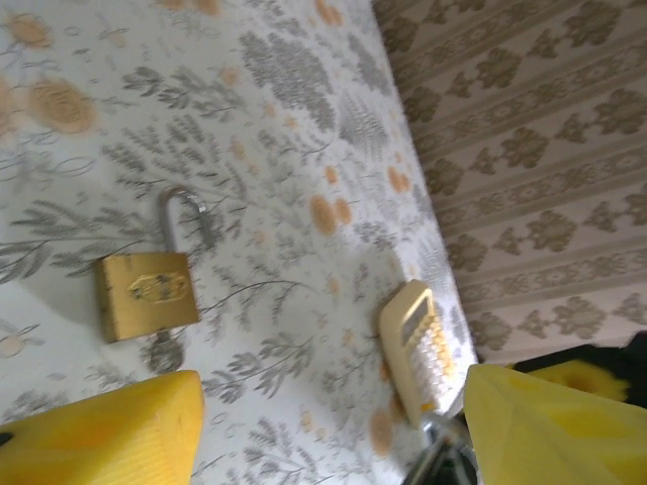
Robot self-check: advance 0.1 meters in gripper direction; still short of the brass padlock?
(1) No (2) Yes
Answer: (1)
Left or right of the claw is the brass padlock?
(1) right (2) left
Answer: (2)
